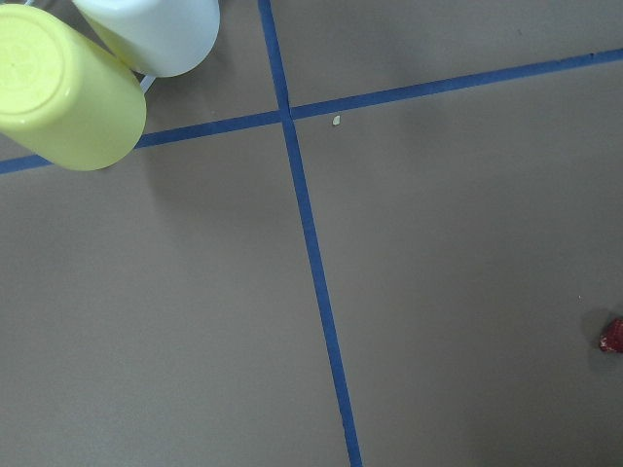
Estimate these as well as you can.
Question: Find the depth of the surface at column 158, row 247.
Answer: 35.6cm

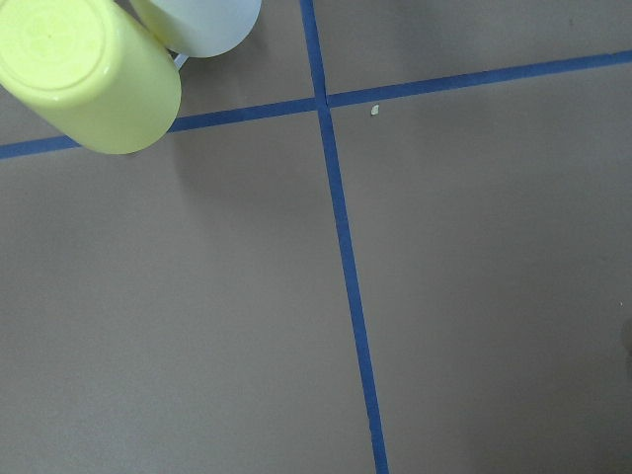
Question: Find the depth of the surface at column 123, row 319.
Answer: 34.5cm

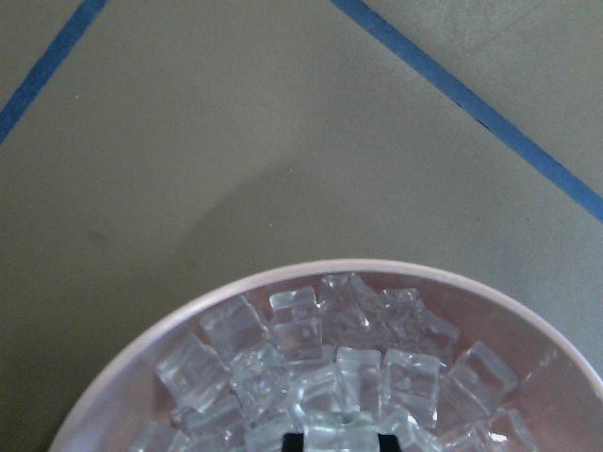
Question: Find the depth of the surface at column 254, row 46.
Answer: 22.0cm

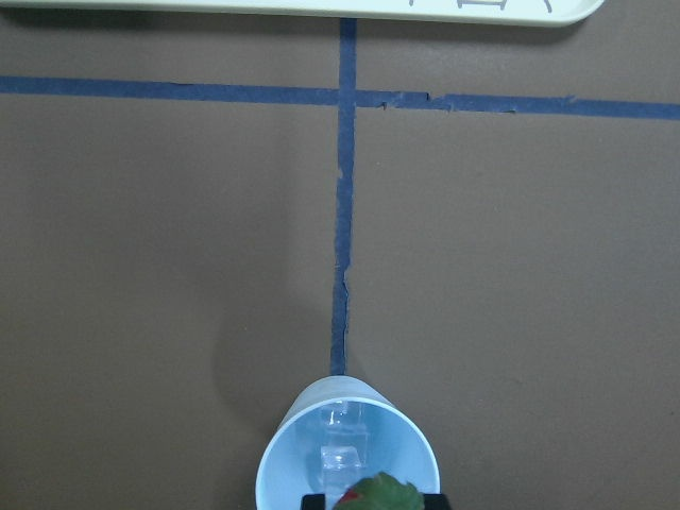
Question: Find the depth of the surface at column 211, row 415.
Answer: 28.3cm

